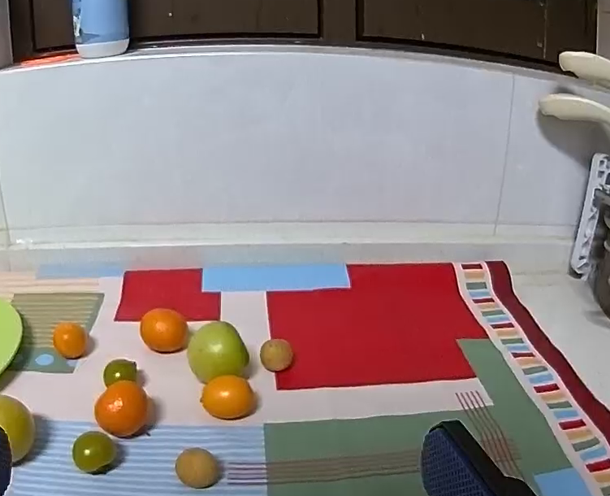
**Could you estimate how much farther the spot at pixel <110, 26> is from the camera than the spot at pixel <63, 489>?**
18.9 cm

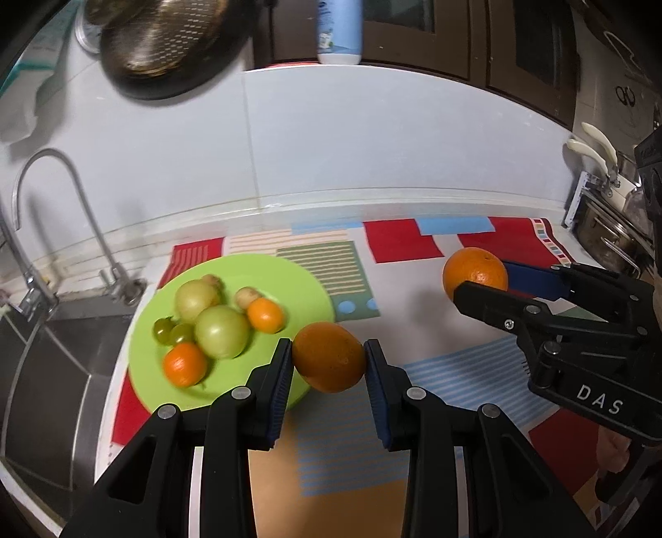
**Could you estimate how much farther the spot at pixel <388, 308> is from the camera than the spot at pixel <492, 389>?**
8.1 cm

